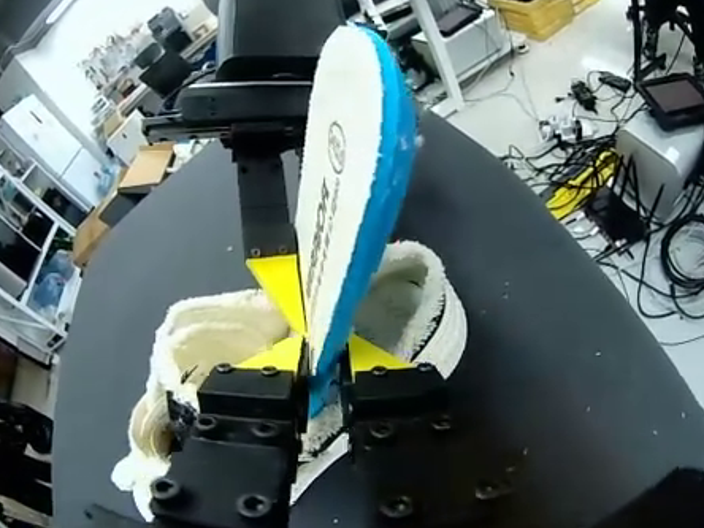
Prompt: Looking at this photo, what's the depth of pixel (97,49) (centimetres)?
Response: 285.6 centimetres

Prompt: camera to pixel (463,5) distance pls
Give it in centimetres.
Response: 127.0 centimetres

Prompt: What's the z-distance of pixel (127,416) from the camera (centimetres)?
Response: 26.9 centimetres

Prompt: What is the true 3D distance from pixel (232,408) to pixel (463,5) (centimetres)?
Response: 189.6 centimetres

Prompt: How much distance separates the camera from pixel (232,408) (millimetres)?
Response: 81 millimetres

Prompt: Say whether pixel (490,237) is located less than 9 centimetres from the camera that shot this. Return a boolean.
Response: false

